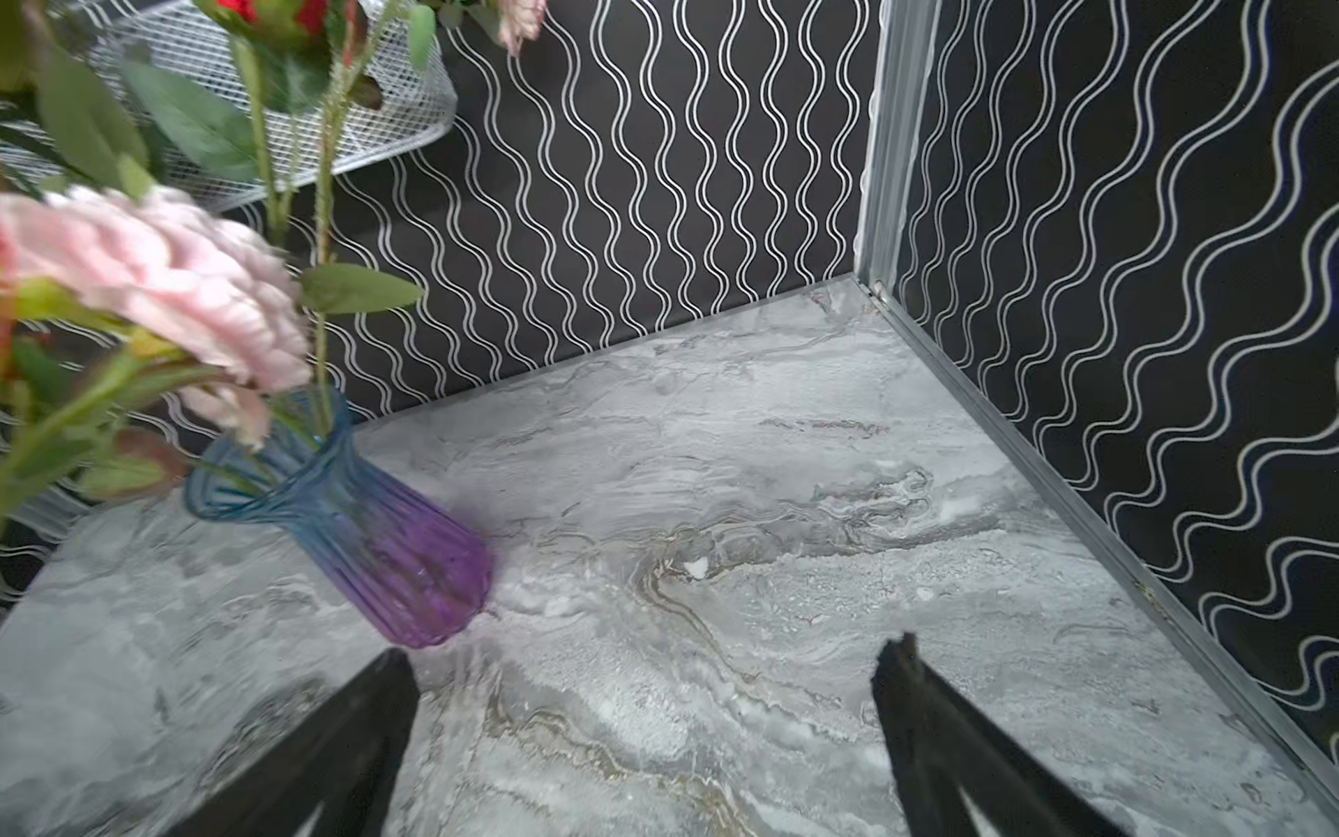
Q: Not the length, the width: how wide is the leaf near 202,123 (inches)?
A: 1
